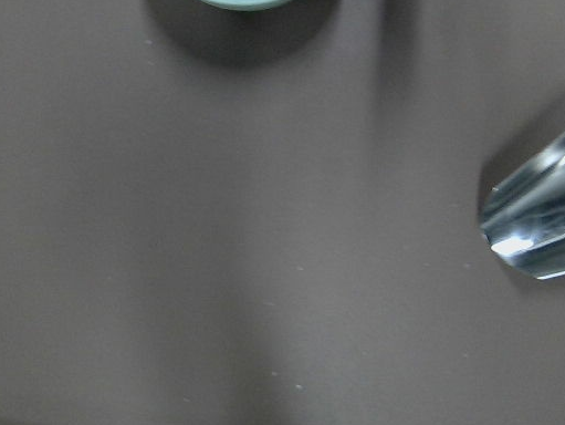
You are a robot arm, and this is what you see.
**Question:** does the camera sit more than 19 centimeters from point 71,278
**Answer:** Yes.

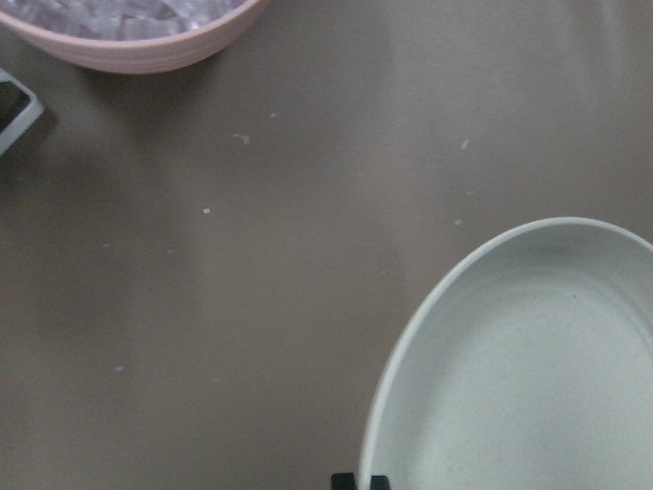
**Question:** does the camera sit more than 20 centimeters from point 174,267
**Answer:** Yes.

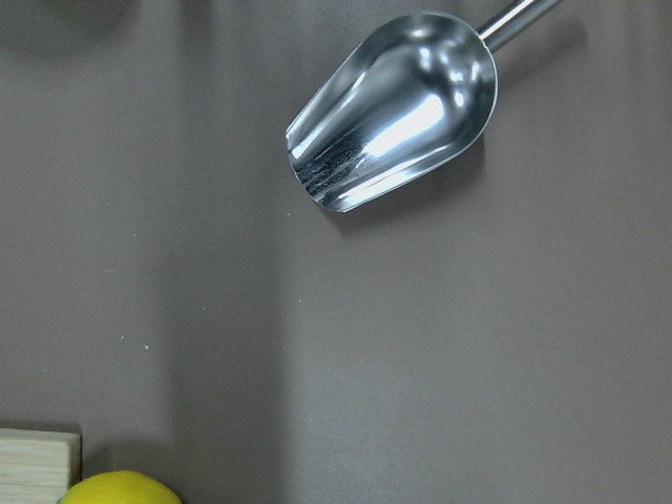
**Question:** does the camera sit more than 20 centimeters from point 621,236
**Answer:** Yes.

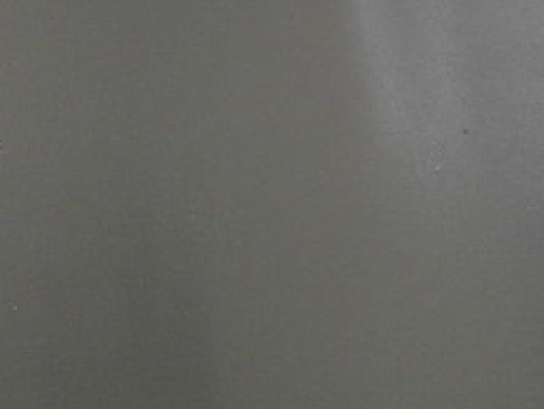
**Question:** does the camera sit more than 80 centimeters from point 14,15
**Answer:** No.

